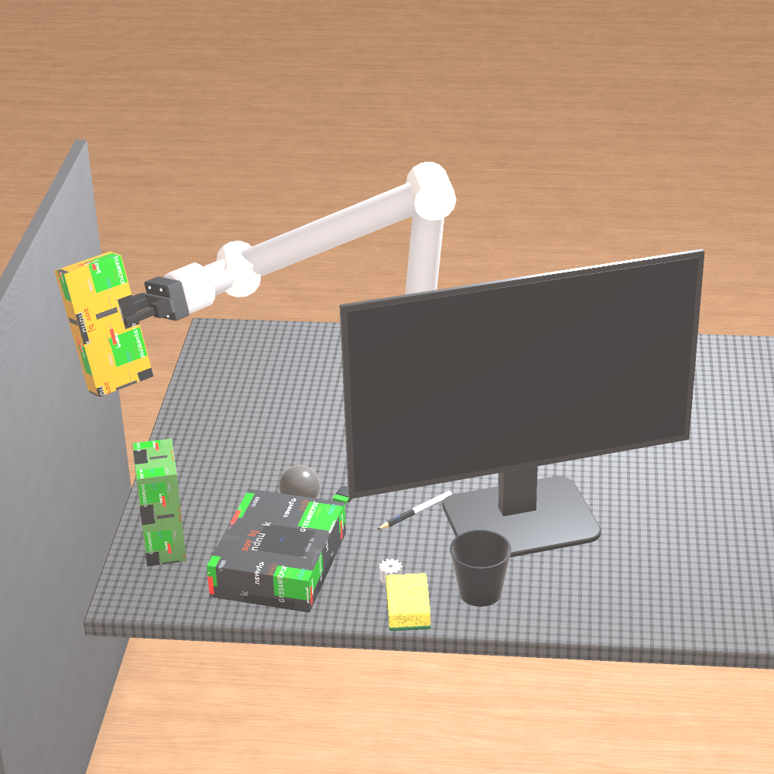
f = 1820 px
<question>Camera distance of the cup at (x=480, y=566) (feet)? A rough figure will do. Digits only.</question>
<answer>9</answer>
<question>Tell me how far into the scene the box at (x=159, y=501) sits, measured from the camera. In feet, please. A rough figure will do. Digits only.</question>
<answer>9</answer>
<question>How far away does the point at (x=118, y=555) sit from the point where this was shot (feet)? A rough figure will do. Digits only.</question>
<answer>9</answer>
